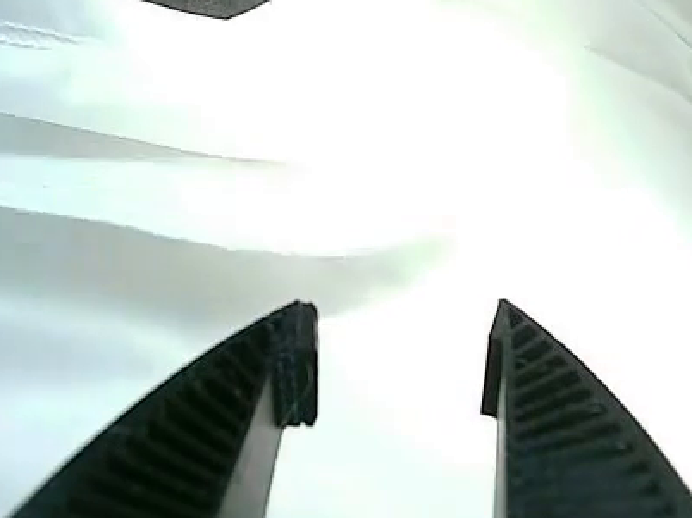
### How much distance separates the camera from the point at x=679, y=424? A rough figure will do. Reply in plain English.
25 centimeters.

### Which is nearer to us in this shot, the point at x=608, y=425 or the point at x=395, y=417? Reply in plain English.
The point at x=608, y=425, by the look of it.

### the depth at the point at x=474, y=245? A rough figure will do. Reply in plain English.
25 centimeters.

